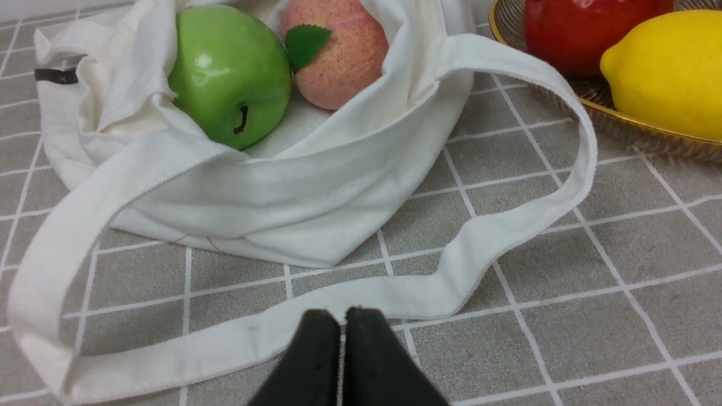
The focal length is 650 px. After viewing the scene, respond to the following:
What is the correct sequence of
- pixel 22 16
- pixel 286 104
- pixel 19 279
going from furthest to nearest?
pixel 22 16, pixel 286 104, pixel 19 279

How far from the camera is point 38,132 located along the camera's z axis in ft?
1.31

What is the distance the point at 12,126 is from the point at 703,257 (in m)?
0.39

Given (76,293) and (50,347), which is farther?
(76,293)

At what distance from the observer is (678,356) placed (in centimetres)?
26.5

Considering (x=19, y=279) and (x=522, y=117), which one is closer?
(x=19, y=279)

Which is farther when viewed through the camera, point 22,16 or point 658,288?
point 22,16

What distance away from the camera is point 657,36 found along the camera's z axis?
32.9 centimetres

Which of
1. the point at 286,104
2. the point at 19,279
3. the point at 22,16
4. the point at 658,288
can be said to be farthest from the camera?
the point at 22,16

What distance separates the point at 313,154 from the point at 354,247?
57 mm

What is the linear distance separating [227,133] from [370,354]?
0.856ft

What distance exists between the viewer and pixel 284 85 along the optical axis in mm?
357

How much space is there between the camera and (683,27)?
1.066ft

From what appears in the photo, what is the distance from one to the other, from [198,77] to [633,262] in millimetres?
222

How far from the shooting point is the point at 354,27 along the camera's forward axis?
34.4cm

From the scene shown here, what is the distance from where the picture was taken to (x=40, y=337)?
9.49 inches

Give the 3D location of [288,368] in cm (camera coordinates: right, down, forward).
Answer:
(-1.0, 2.3, 9.2)

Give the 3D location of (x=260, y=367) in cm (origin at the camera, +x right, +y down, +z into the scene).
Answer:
(-4.2, 6.8, 27.1)

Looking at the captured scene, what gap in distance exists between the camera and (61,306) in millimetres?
227

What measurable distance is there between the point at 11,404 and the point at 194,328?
7.8cm

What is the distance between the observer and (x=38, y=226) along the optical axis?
0.34 meters

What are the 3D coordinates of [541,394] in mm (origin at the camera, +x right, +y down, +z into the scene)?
(69, 73, 255)

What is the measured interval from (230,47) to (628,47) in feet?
0.66
